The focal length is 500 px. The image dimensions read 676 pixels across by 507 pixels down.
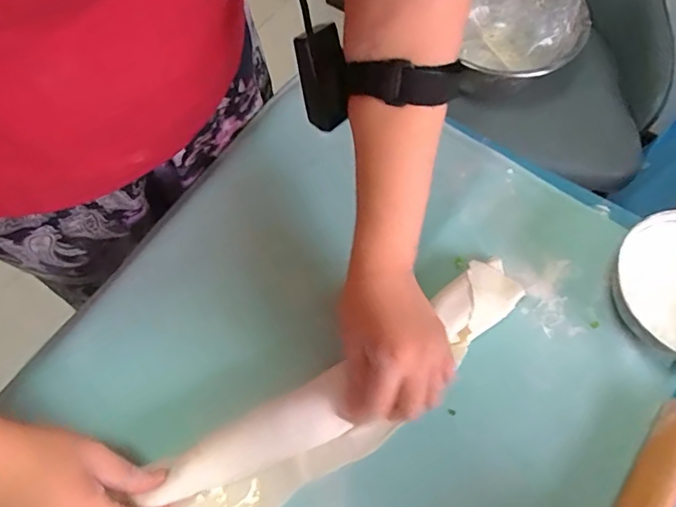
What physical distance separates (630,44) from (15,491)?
1132mm

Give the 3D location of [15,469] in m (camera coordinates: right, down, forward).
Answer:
(-0.204, 0.136, 0.301)

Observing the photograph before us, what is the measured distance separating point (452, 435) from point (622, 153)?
2.295 ft

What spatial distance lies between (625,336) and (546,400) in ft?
0.311

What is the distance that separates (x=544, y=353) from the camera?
17.74 inches

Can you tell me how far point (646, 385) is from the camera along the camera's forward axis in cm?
42.8

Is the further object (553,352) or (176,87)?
(553,352)

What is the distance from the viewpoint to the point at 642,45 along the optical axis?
0.940 meters

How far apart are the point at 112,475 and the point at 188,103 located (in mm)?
294

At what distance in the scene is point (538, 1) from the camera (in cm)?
93.0

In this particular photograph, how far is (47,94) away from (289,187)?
0.930 ft

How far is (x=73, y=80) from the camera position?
0.972 ft

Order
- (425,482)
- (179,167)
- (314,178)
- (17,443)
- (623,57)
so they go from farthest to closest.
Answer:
(623,57)
(314,178)
(179,167)
(425,482)
(17,443)

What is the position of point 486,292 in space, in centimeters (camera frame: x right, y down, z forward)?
(13.2, 3.5, 44.7)

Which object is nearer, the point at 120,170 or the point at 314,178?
the point at 120,170

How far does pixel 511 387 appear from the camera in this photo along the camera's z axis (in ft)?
1.465

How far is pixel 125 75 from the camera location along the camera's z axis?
0.316 meters

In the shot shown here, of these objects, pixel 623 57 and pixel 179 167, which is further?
pixel 623 57

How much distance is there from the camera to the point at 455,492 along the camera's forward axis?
1.379ft

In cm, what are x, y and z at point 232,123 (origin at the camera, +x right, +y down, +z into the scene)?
(-11.1, -13.4, 52.7)

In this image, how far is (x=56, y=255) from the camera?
0.466 m

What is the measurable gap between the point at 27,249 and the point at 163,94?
20.5cm

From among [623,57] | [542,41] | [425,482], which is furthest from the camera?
[623,57]
